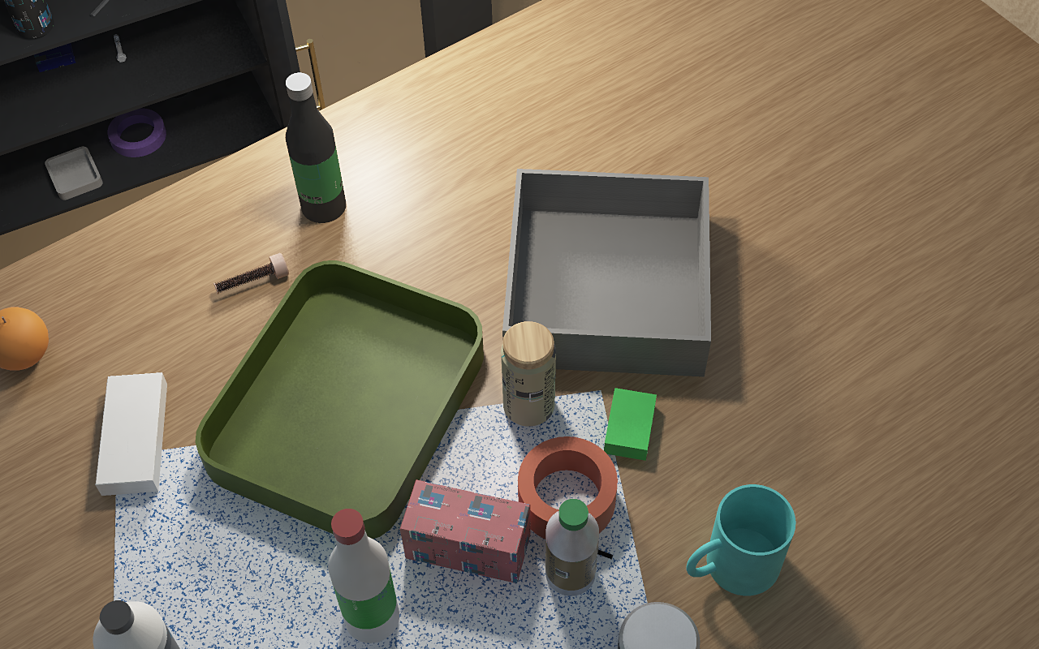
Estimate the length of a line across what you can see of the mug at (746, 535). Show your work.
True span ≈ 12.2 cm
Endpoints: (724, 588), (767, 487)
Apparent span = √((767 − 724)² + (588 − 487)²) = 110 px
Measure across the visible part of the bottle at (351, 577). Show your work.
True span ≈ 5.7 cm
Endpoints: (332, 582), (389, 568)
Apparent span = √((389 − 332)² + (582 − 568)²) = 59 px
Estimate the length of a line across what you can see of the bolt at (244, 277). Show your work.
True span ≈ 9.1 cm
Endpoints: (216, 288), (284, 263)
Apparent span = √((284 − 216)² + (288 − 263)²) = 72 px
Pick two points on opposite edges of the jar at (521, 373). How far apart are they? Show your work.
True span ≈ 5.9 cm
Endpoints: (502, 373), (554, 373)
Apparent span = 554 − 502 = 52 px
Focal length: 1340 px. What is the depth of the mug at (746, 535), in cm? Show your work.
Depth = focal length × true span / apparent span = 1340 × 12.2 / 110 = 148.6 cm
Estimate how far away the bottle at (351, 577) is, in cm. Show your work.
Depth = focal length × true span / apparent span = 1340 × 5.7 / 59 = 129.5 cm
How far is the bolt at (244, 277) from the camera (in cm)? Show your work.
Depth = focal length × true span / apparent span = 1340 × 9.1 / 72 = 169.4 cm
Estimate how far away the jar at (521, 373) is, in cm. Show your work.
Depth = focal length × true span / apparent span = 1340 × 5.9 / 52 = 152.0 cm
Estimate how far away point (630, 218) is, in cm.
176.7
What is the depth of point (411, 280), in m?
1.72
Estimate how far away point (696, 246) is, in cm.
174.0
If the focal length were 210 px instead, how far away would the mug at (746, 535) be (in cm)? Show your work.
Depth = focal length × true span / apparent span = 210 × 12.2 / 110 = 23.3 cm
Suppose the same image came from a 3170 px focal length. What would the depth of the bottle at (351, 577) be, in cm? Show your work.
Depth = focal length × true span / apparent span = 3170 × 5.7 / 59 = 306.3 cm
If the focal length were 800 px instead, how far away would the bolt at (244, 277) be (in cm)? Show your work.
Depth = focal length × true span / apparent span = 800 × 9.1 / 72 = 101.1 cm
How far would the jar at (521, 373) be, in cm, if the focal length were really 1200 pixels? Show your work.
Depth = focal length × true span / apparent span = 1200 × 5.9 / 52 = 136.2 cm
